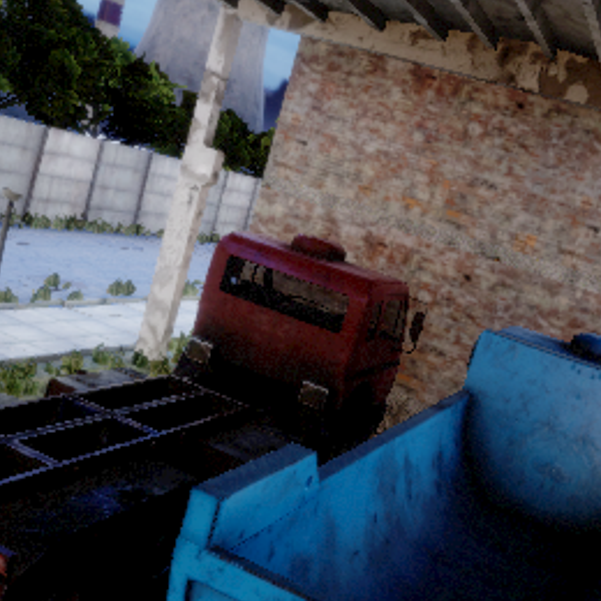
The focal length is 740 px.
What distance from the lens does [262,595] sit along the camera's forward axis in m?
3.90

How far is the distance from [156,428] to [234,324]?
277cm

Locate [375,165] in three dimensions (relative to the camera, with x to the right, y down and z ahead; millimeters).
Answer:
(1661, -2782, 15293)

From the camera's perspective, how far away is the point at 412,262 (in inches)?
589

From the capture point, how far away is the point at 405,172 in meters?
15.0

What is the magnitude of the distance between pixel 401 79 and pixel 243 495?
40.6 ft

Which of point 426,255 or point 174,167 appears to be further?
point 174,167

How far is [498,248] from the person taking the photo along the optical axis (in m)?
14.1

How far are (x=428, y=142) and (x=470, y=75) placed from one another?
66.1 inches

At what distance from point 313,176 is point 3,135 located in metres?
16.9

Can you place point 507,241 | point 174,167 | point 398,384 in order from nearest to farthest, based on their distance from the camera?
point 507,241
point 398,384
point 174,167

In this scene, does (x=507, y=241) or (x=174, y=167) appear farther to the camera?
(x=174, y=167)

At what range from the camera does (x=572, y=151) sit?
13396 mm

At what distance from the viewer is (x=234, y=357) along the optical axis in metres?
12.4

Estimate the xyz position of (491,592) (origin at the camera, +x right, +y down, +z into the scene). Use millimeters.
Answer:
(1803, 2734, 6642)

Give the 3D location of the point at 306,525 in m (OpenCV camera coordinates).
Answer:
(0.08, 1.58, 5.24)

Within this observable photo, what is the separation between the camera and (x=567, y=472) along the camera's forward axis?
8.45m

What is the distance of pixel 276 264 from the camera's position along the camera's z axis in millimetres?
12024

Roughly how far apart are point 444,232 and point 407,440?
8310mm

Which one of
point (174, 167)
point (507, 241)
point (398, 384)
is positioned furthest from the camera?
point (174, 167)

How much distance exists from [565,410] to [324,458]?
451 cm

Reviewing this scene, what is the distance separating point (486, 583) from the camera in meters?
6.80
